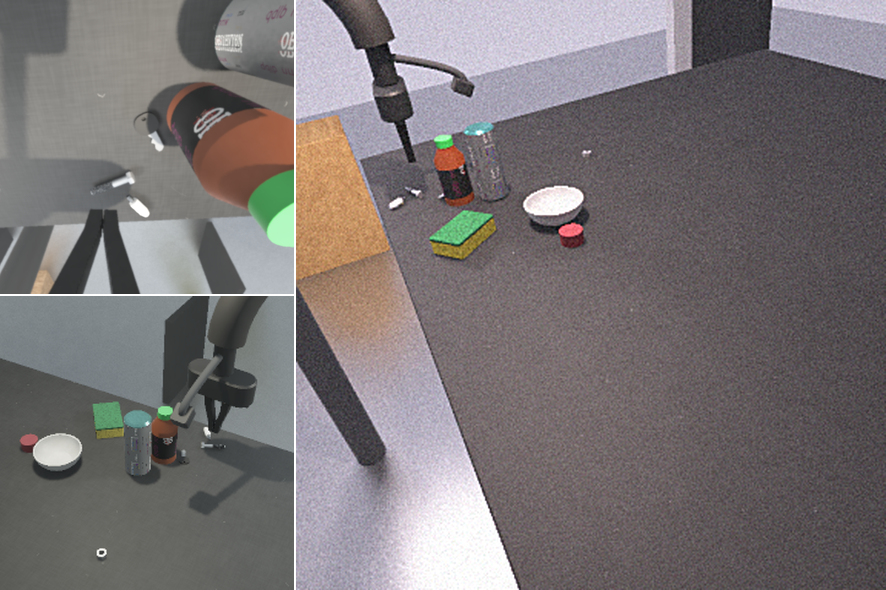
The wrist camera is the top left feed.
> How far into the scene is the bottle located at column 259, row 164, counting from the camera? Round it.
9 cm.
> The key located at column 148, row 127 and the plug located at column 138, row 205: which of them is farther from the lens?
The plug.
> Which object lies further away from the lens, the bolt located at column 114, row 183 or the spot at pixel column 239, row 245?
The spot at pixel column 239, row 245.
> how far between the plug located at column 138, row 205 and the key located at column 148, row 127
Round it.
10 cm.
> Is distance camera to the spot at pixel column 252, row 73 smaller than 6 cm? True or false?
False.
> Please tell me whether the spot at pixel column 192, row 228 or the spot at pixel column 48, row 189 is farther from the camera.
The spot at pixel column 192, row 228.
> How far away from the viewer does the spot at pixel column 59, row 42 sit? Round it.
14 cm.
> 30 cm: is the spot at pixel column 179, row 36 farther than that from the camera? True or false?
False.
